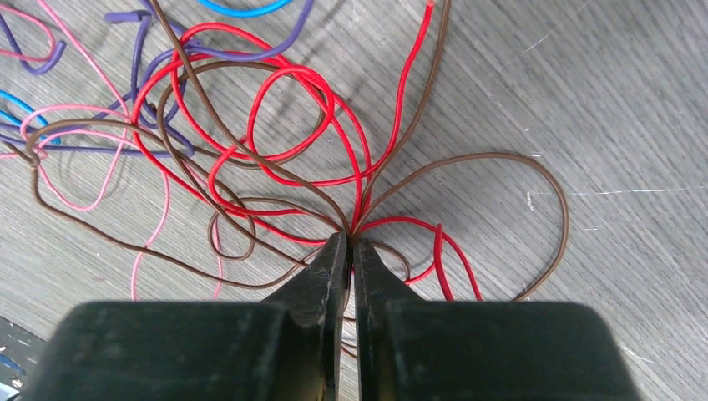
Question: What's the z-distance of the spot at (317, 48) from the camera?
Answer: 11.5 cm

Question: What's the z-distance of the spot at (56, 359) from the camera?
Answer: 3.1 cm

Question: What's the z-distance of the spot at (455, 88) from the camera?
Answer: 11.4 cm

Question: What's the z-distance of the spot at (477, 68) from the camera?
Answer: 11.0 cm

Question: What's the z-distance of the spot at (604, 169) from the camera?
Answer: 11.9 cm

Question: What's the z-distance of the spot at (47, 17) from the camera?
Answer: 12.5 cm

